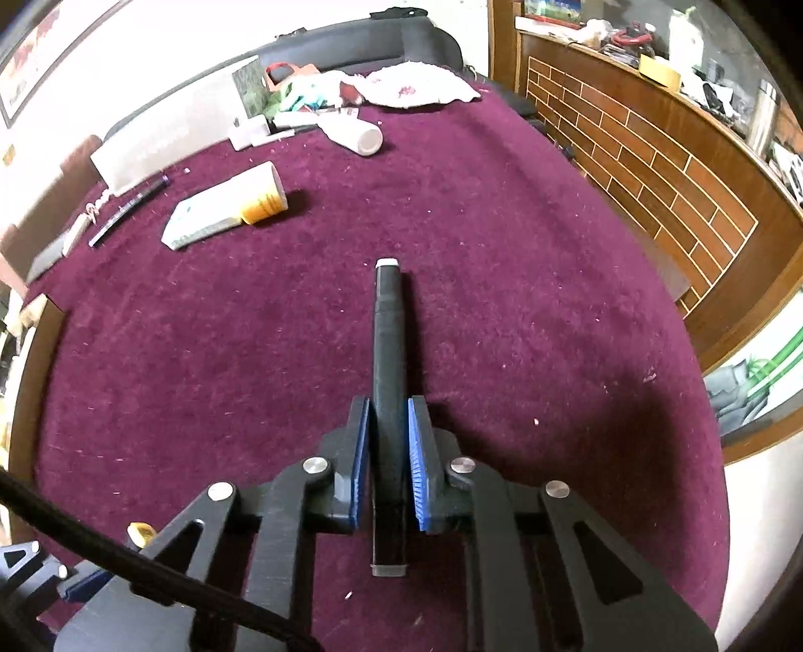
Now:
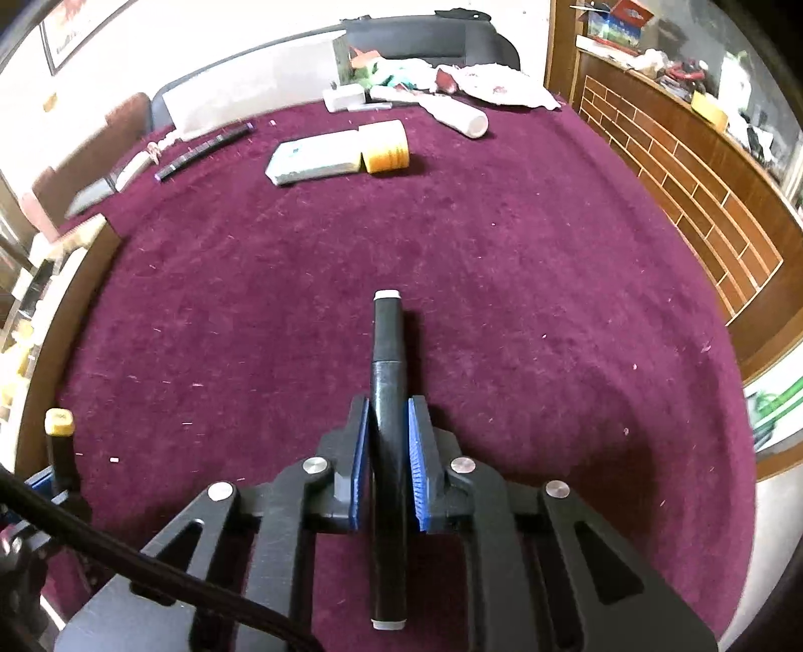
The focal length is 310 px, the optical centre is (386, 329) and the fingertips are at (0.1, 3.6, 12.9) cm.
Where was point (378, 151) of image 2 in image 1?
[249, 202]
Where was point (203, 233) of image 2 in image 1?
[120, 308]
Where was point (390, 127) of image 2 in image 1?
[259, 172]
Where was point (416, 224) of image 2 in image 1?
[293, 276]
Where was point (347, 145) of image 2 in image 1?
[230, 197]
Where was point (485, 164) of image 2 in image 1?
[373, 186]
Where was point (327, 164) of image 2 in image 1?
[213, 222]
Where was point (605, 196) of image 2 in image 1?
[519, 197]
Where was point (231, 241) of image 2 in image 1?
[140, 316]
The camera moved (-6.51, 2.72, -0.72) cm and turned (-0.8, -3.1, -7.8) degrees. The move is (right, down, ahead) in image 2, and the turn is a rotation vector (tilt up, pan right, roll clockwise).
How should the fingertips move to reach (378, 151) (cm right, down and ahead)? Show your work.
In image 1: (249, 202)
Lens distortion: too large to triangulate
Depth ≈ 20.0 cm
Right of the camera ≈ -0.5 cm
Down from the camera ≈ -13.0 cm
Offset = (right, down, depth) − fingertips = (-0.5, -13.0, 20.0) − (0.1, 3.6, 12.9) = (-0.6, -16.6, 7.1) cm
Would closing now pinch that exact spot? no
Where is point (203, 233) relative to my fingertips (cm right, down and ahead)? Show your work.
In image 1: (120, 308)
Lens distortion: too large to triangulate
Depth ≈ 21.0 cm
Right of the camera ≈ -14.7 cm
Down from the camera ≈ -7.7 cm
Offset = (right, down, depth) − fingertips = (-14.7, -7.7, 21.0) − (0.1, 3.6, 12.9) = (-14.8, -11.3, 8.1) cm
Would closing now pinch that exact spot? no
